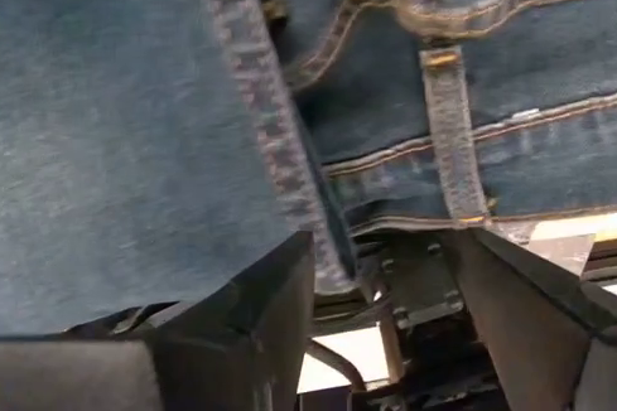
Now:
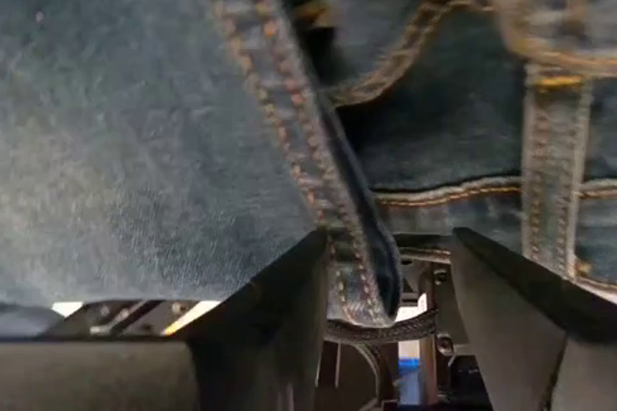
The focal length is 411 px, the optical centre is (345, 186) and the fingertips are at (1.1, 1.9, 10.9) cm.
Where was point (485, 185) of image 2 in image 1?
[407, 147]
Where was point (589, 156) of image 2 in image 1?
[473, 110]
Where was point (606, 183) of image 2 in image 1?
[488, 127]
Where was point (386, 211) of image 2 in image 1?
[337, 183]
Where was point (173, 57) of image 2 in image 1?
[166, 46]
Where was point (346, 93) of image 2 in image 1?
[297, 73]
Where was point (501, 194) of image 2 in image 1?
[420, 152]
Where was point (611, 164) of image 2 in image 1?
[488, 113]
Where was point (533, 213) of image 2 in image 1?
[444, 158]
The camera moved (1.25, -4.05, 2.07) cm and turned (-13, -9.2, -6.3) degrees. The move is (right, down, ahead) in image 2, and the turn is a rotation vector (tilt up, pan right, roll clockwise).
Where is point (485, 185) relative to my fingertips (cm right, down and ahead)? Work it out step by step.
Same point in image 1: (407, 147)
Lens distortion: small
Corrected for the turn = (407, 147) rotated by (13, 9.2, 6.3) degrees = (492, 57)
Parallax in y = 57 - 185 = -128 px
Pixels from centre = 57 - 186 = -129 px
Depth = (focal length * move down - pixels from centre * move ahead) / parallax = (411 * (-4.05) - (-129) * 2.07) / (-128) = (-1664.55 - (-267.03)) / (-128) = -1397.52 / (-128) = 10.9 cm
Right of the camera = (x - centre x) * depth / focal length = (485 - 345) * 10.9 / 411 = 3.7 cm
Down from the camera = (y - centre y) * depth / focal length = (185 - 186) * 10.9 / 411 = 0.0 cm
From the fingertips = (right, down, depth) - fingertips = (3.7, 0.0, 10.9) - (1.1, 1.9, 10.9) = (2.6, -1.9, 0.0) cm
If I closed now, would that point be between the fingertips? maybe
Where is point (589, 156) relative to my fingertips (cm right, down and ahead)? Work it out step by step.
Same point in image 1: (473, 110)
Lens distortion: small
Corrected for the turn = (473, 110) rotated by (13, 9.2, 6.3) degrees = (577, 19)
Parallax in y = 19 - 156 = -137 px
Pixels from centre = 19 - 186 = -167 px
Depth = (focal length * move down - pixels from centre * move ahead) / parallax = (411 * (-4.05) - (-167) * 2.07) / (-137) = (-1664.55 - (-345.69)) / (-137) = -1318.86 / (-137) = 9.6 cm
Right of the camera = (x - centre x) * depth / focal length = (589 - 345) * 9.6 / 411 = 5.7 cm
Down from the camera = (y - centre y) * depth / focal length = (156 - 186) * 9.6 / 411 = -0.7 cm
From the fingertips = (right, down, depth) - fingertips = (5.7, -0.7, 9.6) - (1.1, 1.9, 10.9) = (4.6, -2.6, -1.3) cm
If I closed now, would that point be between the fingertips? no
